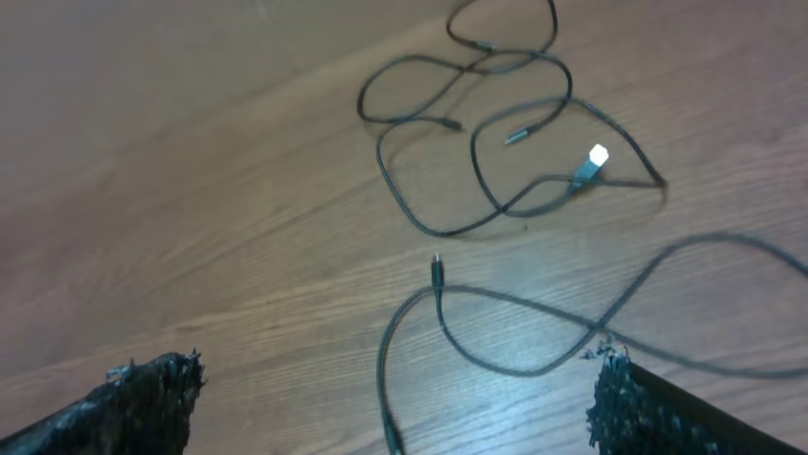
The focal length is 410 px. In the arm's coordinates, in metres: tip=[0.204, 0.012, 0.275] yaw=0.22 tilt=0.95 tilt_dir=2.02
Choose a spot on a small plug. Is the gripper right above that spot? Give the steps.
Small plug: pixel (587, 171)
Where the gripper would land: (506, 422)
Error right in the image ~ 0.101 m
Error up in the image ~ 0.216 m
Image right, in the arm's axes = (cos(yaw), sin(yaw)) = (cos(0.22), sin(0.22)) = (0.976, 0.218)
Image up, in the arm's axes = (-sin(yaw), cos(yaw)) = (-0.218, 0.976)
Move = error right * image right + error up * image up = 0.101 * (0.976, 0.218) + 0.216 * (-0.218, 0.976) = (0.051, 0.233) m
New position = tip + move = (0.204, 0.012) + (0.051, 0.233) = (0.255, 0.245) m
Distance to move = sqrt(0.051**2 + 0.233**2) = 0.239 m
Lined up (within 0.02 m)? 0.239 >= 0.02, so no
